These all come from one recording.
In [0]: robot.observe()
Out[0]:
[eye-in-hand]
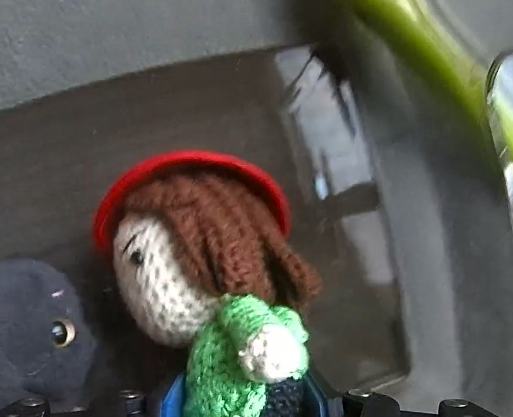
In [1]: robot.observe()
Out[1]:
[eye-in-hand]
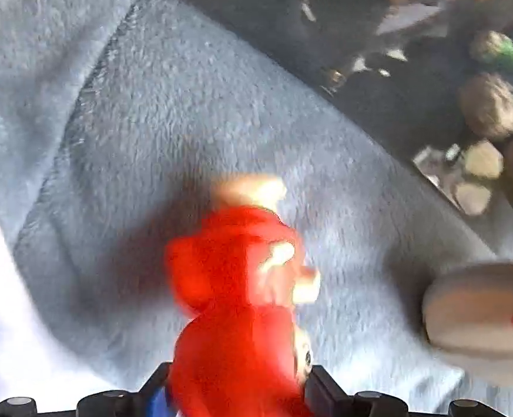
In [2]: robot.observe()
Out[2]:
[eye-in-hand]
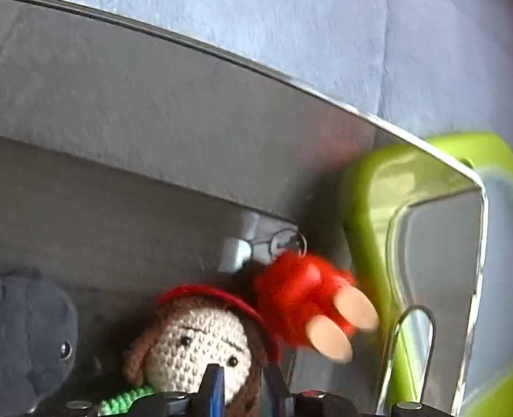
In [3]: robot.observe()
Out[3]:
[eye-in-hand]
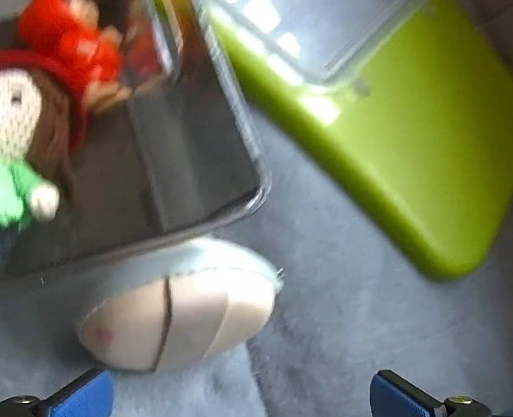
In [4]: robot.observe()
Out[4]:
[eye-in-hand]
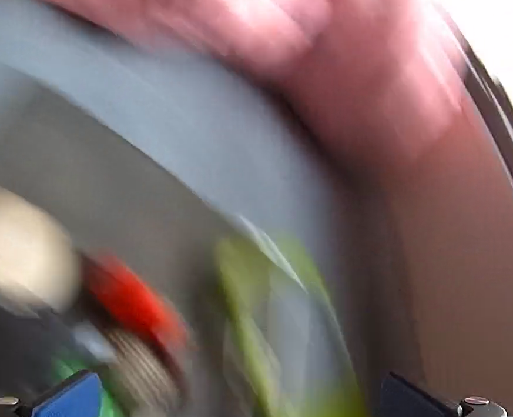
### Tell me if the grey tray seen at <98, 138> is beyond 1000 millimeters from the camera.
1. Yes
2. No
2.

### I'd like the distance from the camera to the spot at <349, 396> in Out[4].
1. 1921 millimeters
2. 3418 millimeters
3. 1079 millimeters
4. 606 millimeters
4.

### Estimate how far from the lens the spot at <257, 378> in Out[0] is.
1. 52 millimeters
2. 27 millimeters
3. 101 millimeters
3.

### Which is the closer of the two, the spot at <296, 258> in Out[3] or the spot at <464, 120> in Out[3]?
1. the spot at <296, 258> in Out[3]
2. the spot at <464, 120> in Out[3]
1.

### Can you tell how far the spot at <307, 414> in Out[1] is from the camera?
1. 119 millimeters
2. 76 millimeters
1.

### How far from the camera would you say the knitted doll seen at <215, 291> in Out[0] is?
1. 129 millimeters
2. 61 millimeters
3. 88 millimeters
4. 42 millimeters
1.

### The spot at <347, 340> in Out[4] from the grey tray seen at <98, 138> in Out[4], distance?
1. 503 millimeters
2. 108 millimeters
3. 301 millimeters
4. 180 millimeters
1.

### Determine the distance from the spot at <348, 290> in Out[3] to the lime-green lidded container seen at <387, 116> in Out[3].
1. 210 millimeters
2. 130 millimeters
2.

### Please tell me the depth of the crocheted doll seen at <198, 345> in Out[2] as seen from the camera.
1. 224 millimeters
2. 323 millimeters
1.

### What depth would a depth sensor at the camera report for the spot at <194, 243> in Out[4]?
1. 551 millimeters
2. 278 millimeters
1.

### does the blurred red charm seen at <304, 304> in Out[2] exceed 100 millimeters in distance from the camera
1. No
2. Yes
2.

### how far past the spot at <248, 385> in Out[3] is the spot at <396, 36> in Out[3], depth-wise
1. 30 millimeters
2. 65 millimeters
2.

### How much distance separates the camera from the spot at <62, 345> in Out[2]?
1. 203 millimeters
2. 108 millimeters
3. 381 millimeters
1.

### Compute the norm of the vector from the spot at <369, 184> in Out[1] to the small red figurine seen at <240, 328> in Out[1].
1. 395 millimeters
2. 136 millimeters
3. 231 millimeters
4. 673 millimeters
2.

